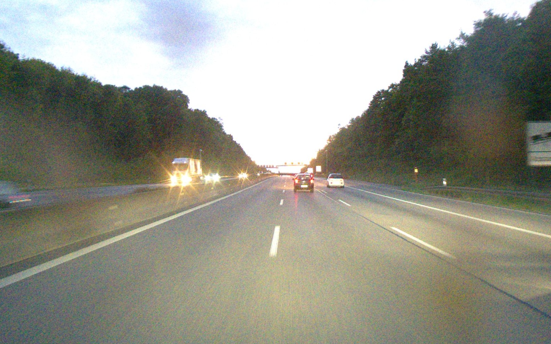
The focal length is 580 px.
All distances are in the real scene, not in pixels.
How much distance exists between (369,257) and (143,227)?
7.65m

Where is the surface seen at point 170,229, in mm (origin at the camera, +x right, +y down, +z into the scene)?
(-2840, 1483, 15733)

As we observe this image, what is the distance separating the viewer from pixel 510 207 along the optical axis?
2738cm

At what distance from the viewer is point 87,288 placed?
25.3ft

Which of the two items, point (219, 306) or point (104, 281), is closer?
point (219, 306)

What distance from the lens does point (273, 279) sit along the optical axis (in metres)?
8.31

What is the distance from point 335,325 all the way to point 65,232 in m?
8.09

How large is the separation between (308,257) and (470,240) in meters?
5.21

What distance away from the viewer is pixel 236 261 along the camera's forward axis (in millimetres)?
10134

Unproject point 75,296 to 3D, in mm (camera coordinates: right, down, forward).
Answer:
(-2509, 1487, 7339)

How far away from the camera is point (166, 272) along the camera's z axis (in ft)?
29.2

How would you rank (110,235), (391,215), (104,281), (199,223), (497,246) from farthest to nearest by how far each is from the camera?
(391,215), (199,223), (110,235), (497,246), (104,281)

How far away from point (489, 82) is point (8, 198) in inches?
2287

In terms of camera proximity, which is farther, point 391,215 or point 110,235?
point 391,215

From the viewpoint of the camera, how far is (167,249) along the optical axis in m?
11.7

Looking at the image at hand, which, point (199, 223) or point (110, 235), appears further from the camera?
point (199, 223)

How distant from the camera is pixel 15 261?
968 cm

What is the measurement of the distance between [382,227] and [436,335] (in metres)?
11.4

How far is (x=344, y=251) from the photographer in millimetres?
11518

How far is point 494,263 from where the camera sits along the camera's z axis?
10.1 m

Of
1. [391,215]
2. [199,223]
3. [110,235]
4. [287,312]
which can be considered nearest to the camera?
[287,312]

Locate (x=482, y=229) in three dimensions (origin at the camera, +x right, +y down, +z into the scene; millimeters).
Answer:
(5932, 1588, 16259)

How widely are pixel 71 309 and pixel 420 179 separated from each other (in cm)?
5768
